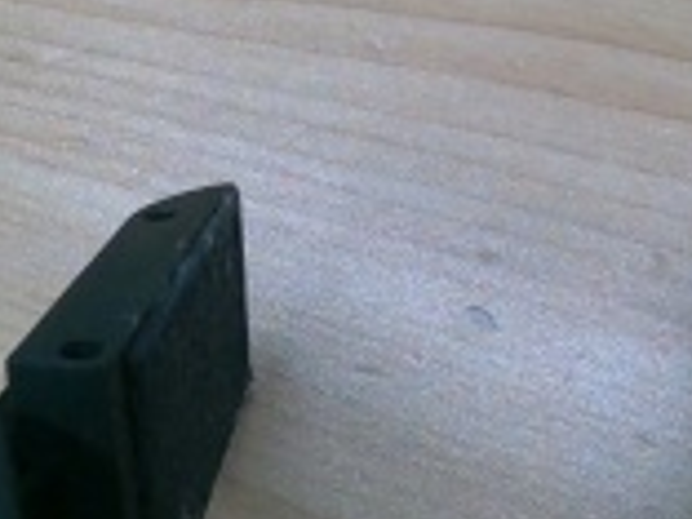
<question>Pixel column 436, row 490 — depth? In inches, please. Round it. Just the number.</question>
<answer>4</answer>
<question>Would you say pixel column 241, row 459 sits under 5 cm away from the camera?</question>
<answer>nope</answer>
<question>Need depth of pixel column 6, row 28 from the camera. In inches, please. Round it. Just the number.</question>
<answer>5</answer>
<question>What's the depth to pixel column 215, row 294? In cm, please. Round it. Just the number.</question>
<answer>8</answer>
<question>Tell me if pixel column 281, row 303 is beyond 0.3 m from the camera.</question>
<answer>nope</answer>
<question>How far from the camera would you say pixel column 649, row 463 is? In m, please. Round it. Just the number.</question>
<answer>0.10</answer>
